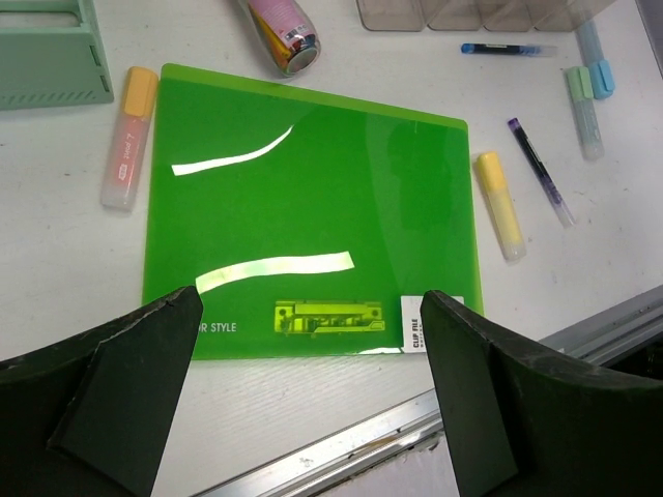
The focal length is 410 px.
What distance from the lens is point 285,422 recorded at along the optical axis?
0.338 meters

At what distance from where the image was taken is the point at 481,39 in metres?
0.471

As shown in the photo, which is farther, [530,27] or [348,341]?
[530,27]

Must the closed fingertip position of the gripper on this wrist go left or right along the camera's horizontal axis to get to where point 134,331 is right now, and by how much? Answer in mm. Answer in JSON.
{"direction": "left", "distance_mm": 43}

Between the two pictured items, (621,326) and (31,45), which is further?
(621,326)

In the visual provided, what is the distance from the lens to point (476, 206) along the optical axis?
43.3 cm

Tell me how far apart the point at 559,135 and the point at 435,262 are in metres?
0.249

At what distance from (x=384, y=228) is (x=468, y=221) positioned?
0.328 ft

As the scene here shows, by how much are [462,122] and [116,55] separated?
13.49 inches

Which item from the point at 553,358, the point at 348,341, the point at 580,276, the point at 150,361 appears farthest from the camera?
the point at 580,276

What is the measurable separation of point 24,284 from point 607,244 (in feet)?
1.964

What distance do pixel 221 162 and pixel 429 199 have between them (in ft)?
0.681

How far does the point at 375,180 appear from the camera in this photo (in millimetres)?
396

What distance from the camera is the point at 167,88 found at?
1.126 feet

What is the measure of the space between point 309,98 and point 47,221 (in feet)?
0.802

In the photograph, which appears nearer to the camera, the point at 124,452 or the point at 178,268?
the point at 124,452

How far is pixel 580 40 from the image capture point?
526mm

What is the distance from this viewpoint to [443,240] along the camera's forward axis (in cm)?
41.2

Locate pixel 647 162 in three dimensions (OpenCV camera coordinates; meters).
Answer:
(0.432, -0.121, 0.536)

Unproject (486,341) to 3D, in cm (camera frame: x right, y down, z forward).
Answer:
(3.8, 2.0, 9.4)

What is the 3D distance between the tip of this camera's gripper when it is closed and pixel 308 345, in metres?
0.210

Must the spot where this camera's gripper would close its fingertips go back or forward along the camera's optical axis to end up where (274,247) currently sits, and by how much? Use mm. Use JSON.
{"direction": "forward", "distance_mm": 203}

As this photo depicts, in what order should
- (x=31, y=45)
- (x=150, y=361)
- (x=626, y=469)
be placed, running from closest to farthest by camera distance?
(x=626, y=469) < (x=150, y=361) < (x=31, y=45)

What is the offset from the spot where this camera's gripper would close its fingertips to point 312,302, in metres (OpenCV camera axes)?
(-0.005, 0.027, 0.206)

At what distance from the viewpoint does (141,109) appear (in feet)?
1.053

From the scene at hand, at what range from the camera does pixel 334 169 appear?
1.258ft

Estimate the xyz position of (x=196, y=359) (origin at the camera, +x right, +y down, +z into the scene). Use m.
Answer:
(-0.100, 0.084, 0.319)
